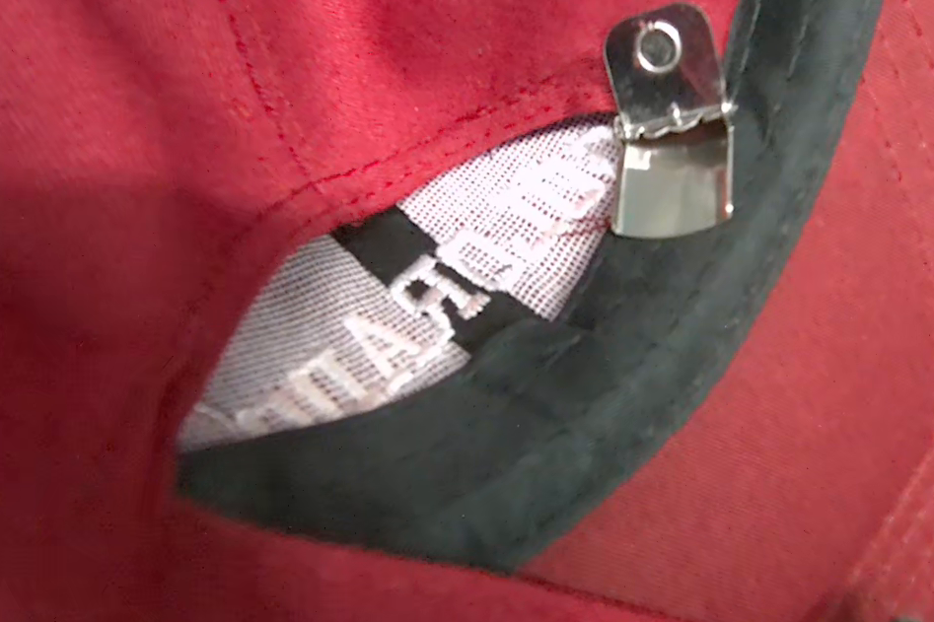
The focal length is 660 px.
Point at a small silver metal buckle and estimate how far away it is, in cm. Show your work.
Pixel: (661, 48)
Opposite edges: (614, 122), (728, 118)
Size in the image = sqrt((728 - 614)**2 + (122 - 118)**2) = 114 px
Actual size ~ 1.7 cm
Distance = focal length * actual size / size in the image = 660 * 1.7 / 114 = 9.8 cm
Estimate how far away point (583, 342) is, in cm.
9.7
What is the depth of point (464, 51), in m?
0.111
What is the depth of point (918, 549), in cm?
10.1
